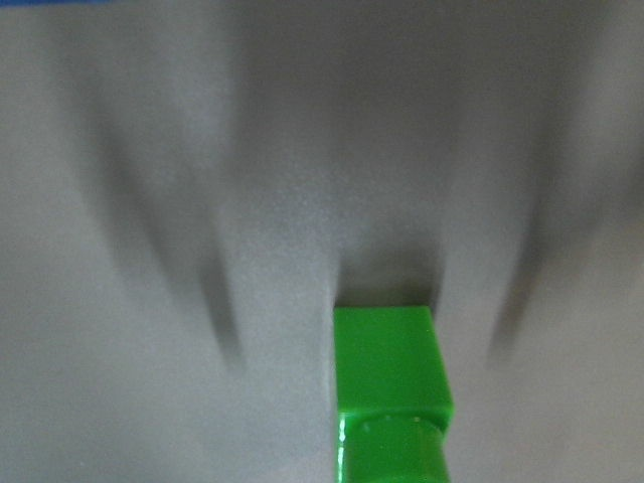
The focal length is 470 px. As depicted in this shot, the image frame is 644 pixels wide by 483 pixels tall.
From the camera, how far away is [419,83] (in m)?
0.107

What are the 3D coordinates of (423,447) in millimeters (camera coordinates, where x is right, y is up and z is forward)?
(25, -52, 117)

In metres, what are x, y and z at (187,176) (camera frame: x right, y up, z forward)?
(-0.035, 0.016, 0.120)

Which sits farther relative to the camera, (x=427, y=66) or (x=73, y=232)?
(x=73, y=232)

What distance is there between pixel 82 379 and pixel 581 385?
0.189 meters

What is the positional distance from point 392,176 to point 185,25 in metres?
0.060

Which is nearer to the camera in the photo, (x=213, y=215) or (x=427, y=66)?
(x=427, y=66)

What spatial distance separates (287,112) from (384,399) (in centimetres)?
7.8

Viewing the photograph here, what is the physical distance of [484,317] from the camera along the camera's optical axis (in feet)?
0.508

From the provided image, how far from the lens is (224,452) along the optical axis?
0.665 ft

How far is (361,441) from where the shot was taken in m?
0.121

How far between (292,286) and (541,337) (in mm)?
90

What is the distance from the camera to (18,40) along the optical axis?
9.9 cm

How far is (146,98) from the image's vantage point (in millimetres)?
107

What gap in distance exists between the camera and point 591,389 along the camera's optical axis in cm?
18.2

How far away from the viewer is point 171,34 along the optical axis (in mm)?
99

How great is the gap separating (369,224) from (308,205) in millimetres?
18

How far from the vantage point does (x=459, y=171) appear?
12.1cm

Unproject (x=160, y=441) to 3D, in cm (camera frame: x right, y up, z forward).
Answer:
(-6.9, -8.5, 19.6)

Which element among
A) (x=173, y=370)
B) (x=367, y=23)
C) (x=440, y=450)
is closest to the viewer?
(x=367, y=23)

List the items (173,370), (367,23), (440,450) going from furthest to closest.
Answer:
(173,370)
(440,450)
(367,23)

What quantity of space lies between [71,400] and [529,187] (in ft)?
0.582

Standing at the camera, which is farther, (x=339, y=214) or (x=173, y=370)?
(x=173, y=370)
